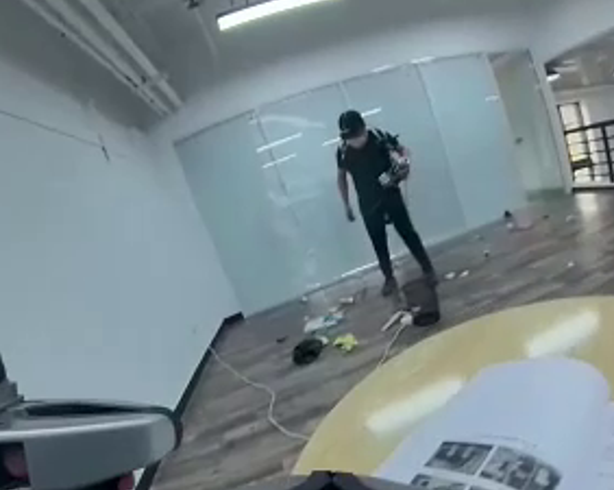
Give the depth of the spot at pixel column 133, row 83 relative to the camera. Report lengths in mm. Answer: 2862 mm
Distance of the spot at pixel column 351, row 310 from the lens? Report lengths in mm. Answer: 2915 mm
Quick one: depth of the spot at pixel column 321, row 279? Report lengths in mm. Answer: 4194 mm
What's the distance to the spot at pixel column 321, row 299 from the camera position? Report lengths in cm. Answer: 362.4 cm
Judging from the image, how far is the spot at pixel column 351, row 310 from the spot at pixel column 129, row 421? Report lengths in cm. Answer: 286.8 cm
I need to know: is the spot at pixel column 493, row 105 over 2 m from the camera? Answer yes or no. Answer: Yes
